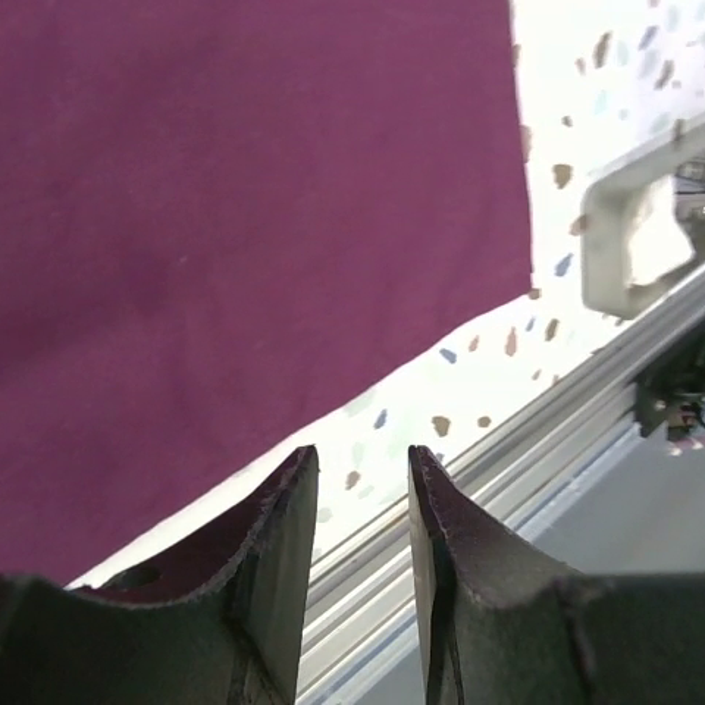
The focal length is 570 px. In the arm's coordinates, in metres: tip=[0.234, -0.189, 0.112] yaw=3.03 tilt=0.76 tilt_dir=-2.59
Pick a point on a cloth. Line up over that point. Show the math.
Cloth: at (204, 213)
Going straight down, the gripper lands at: (215, 339)
Error right in the picture ≈ 0.002 m
Error up in the picture ≈ 0.047 m
Picture right, in the arm's axes = (cos(yaw), sin(yaw)) = (cos(3.03), sin(3.03)) = (-0.994, 0.111)
Picture up, in the arm's axes = (-sin(yaw), cos(yaw)) = (-0.111, -0.994)
Move = error right × picture right + error up × picture up = 0.002 × (-0.994, 0.111) + 0.047 × (-0.111, -0.994) = (-0.007, -0.046) m
Target = tip + move = (0.234, -0.189) + (-0.007, -0.046) = (0.227, -0.235) m
Distance to move = √((-0.007)² + (-0.046)²) = 0.047 m
Lined up before moving (within 0.02 m)? 0.047 ≥ 0.02, so no
